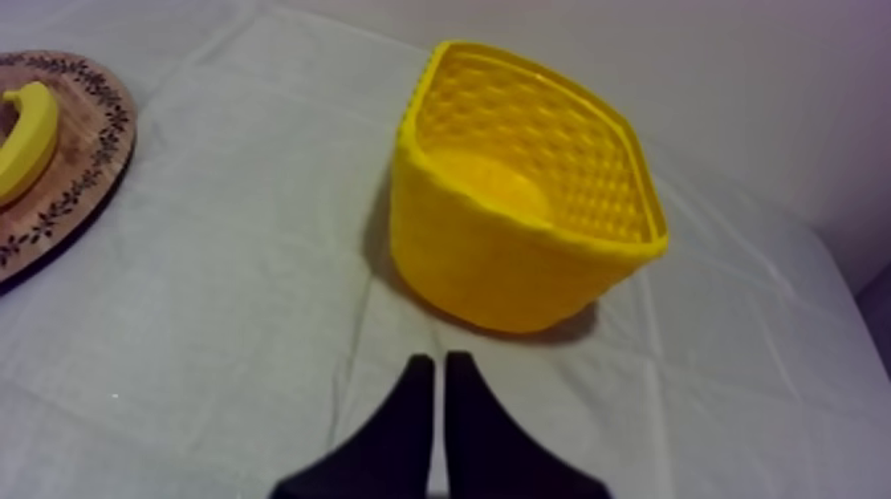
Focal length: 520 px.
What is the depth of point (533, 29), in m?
0.567
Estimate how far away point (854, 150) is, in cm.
61.1
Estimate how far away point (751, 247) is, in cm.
55.7
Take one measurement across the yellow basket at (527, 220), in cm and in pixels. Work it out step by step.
Real span ≈ 14.9 cm
Opposite edges: (397, 146), (650, 258)
Span in the image = √((650 - 397)² + (258 - 146)²) = 277 px
